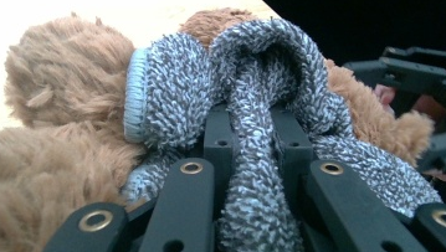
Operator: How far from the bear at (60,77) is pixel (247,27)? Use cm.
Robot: 7 cm
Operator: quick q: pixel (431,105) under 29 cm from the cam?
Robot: yes
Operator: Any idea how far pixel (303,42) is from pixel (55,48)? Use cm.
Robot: 9 cm
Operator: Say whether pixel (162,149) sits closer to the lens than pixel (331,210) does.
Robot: no
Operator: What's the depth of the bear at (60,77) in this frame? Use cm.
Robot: 10 cm
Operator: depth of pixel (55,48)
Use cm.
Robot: 10 cm
